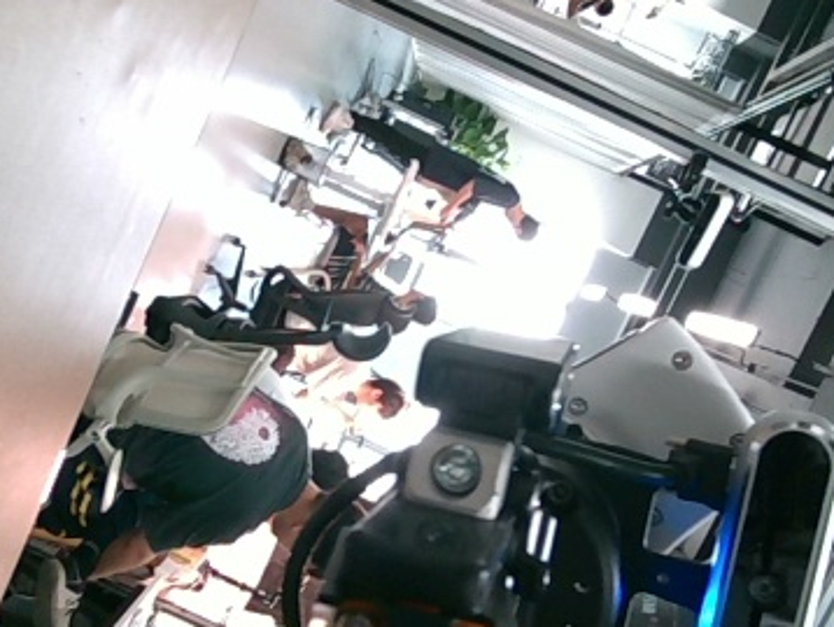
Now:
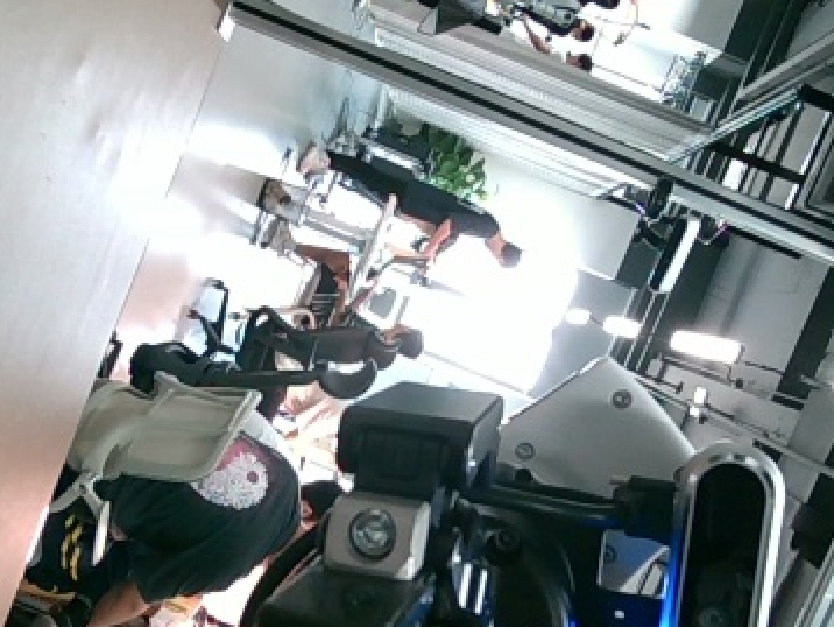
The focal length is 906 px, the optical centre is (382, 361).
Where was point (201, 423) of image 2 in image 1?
[216, 376]
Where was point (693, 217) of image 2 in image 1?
[726, 193]
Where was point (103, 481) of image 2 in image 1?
[116, 429]
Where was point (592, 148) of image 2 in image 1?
[626, 116]
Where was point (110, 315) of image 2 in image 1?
[133, 263]
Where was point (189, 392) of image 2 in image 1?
[205, 346]
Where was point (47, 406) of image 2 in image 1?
[68, 350]
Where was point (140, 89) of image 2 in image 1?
[176, 34]
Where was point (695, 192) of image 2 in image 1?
[729, 168]
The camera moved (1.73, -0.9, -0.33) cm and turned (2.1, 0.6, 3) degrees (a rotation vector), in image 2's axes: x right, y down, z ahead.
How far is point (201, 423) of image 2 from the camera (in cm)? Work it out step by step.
In image 1: (216, 376)
Lens distortion: small
Without the rotation = (216, 376) rotated by (-2.1, -0.6, -3) degrees = (208, 418)
Disparity in x = 208 - 201 = 7 px, too small to triangulate
Estimated depth ~ 244.7 cm
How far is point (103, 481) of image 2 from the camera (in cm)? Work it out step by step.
In image 1: (116, 429)
Lens distortion: small
Without the rotation = (116, 429) rotated by (-2.1, -0.6, -3) degrees = (109, 477)
Disparity in x = 109 - 103 = 6 px, too small to triangulate
Estimated depth ~ 244.6 cm
